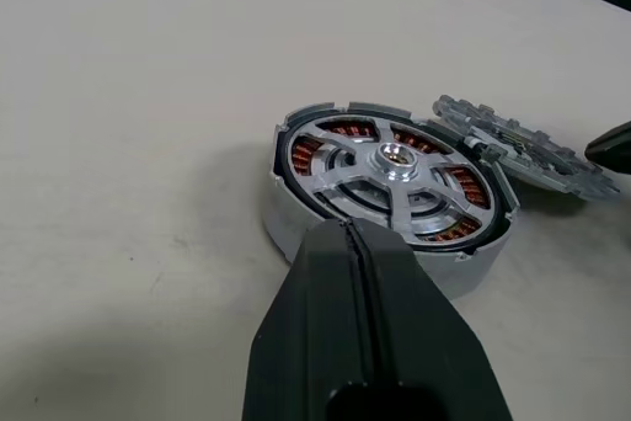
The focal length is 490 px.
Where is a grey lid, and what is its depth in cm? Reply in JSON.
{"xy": [524, 152], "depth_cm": 21.4}
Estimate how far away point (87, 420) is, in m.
0.116
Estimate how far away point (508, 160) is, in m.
0.206
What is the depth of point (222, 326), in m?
0.145
